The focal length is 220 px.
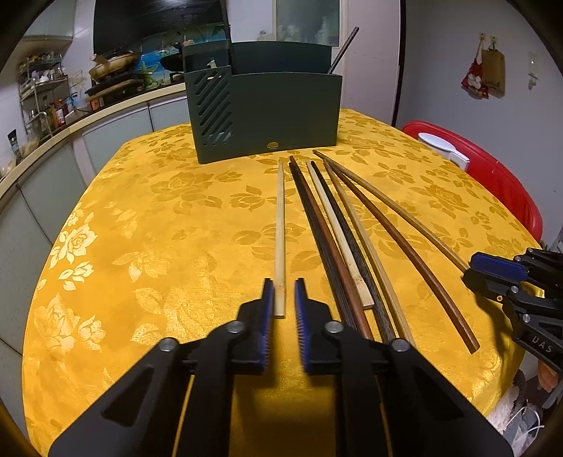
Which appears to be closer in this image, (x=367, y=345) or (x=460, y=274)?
(x=367, y=345)

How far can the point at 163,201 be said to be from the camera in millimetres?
206

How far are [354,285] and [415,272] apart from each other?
5.5 centimetres

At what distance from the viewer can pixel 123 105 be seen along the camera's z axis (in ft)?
2.03

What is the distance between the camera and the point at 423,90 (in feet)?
4.51

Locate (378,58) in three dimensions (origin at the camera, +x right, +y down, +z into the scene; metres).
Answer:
(0.406, -0.727, 0.613)

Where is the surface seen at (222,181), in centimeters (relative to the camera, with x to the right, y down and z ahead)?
(-6.5, -5.7, 23.0)

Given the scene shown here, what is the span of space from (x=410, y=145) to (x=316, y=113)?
0.23 m

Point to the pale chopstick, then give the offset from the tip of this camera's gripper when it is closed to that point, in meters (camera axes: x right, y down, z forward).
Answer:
[280, 225], offset (0.000, -0.042, 0.044)

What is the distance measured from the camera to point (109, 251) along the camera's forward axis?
0.502 ft

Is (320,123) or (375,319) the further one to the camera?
(320,123)

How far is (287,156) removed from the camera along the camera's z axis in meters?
0.28

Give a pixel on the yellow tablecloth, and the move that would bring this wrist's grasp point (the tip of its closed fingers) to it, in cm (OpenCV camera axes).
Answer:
(158,229), offset (-11.0, -3.9, 4.4)

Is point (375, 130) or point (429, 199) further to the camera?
point (375, 130)

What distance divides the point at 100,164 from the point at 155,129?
0.34 metres

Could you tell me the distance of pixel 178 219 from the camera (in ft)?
0.60

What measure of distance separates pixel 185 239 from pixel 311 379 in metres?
0.14

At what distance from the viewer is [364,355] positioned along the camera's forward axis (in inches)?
2.38

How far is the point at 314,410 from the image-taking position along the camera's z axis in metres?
0.08

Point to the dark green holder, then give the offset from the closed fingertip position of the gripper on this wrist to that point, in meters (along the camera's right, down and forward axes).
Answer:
(267, 116), offset (-0.018, -0.186, 0.121)
